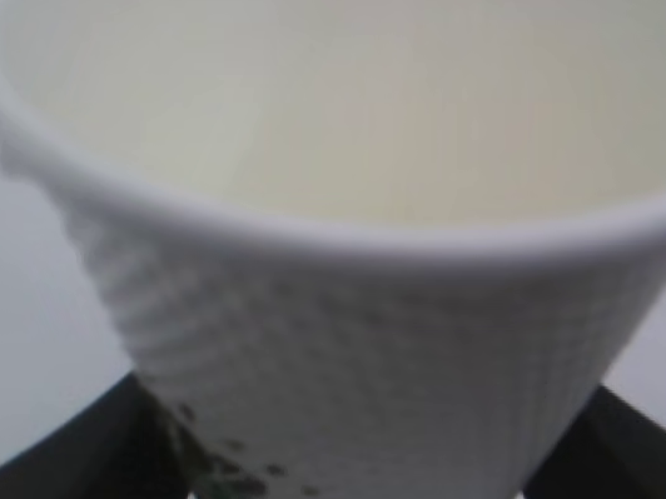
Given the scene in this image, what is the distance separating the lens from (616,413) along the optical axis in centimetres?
8.6

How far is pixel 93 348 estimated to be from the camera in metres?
0.27

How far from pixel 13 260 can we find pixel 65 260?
0.03m

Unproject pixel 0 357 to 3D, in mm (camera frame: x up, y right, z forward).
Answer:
(-45, -140, 268)

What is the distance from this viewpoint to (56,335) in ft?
0.91

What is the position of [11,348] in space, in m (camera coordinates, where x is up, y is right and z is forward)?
(-0.042, -0.138, 0.271)

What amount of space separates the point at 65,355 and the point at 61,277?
51mm

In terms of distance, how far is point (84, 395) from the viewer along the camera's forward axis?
254 millimetres

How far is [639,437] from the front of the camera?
0.08 m

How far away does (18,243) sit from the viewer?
323mm

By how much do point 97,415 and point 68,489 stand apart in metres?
0.02

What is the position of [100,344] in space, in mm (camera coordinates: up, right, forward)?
(-41, -101, 275)

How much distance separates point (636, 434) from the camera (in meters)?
0.08

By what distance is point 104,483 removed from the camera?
0.08 meters

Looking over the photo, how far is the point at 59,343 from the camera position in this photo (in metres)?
0.27

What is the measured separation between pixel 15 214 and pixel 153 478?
0.29 meters

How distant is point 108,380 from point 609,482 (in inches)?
8.76
